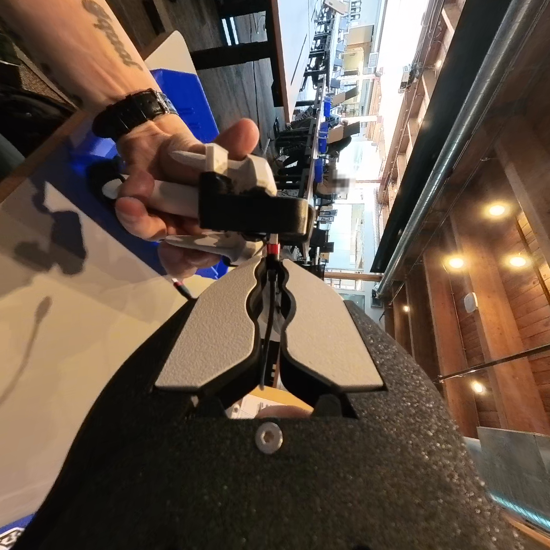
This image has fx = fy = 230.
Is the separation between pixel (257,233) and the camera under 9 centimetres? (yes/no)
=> no
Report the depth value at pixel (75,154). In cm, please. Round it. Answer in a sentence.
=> Pixel (75,154) is at a depth of 27 centimetres.
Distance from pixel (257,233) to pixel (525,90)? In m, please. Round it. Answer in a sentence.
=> The distance from pixel (525,90) to pixel (257,233) is 4.79 metres.
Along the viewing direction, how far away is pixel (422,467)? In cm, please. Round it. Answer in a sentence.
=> The depth of pixel (422,467) is 5 centimetres.
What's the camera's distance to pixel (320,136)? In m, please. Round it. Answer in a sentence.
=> The distance between the lens and pixel (320,136) is 3.57 metres.
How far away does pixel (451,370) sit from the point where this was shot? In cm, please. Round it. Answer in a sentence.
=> The camera is separated from pixel (451,370) by 384 centimetres.
